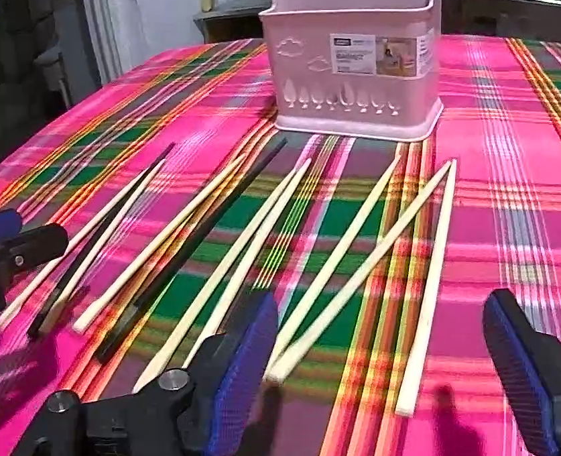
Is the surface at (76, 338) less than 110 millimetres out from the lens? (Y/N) N
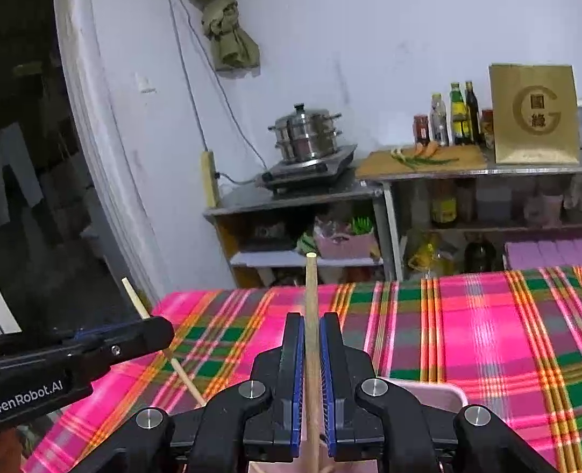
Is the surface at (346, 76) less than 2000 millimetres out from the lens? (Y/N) Y
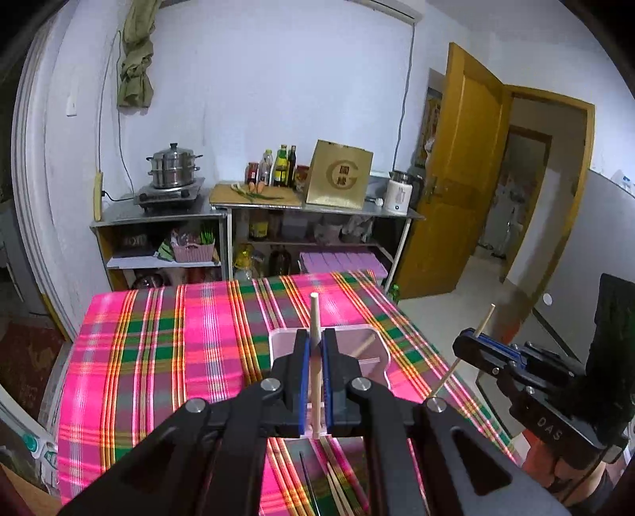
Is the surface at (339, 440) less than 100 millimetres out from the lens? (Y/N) N
